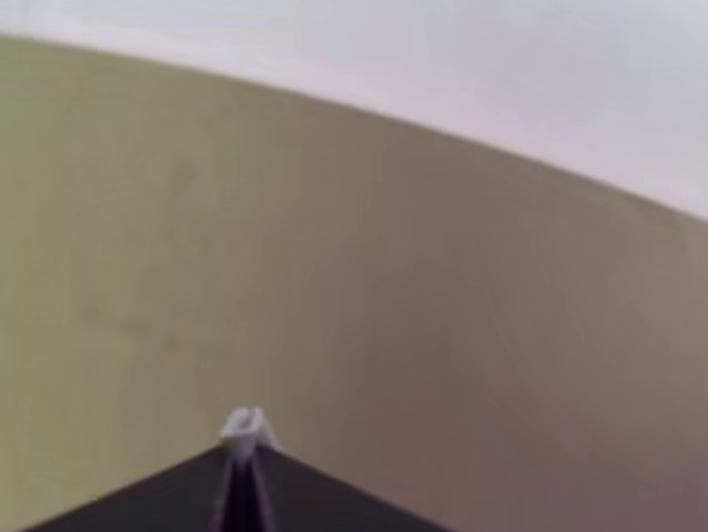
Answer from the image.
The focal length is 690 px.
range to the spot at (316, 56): 33.2 centimetres
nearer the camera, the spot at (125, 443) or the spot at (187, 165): the spot at (125, 443)
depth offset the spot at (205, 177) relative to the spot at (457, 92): -8.3 centimetres
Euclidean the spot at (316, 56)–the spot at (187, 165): 9.9 centimetres
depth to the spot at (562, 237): 34.6 centimetres
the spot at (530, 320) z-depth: 30.7 centimetres
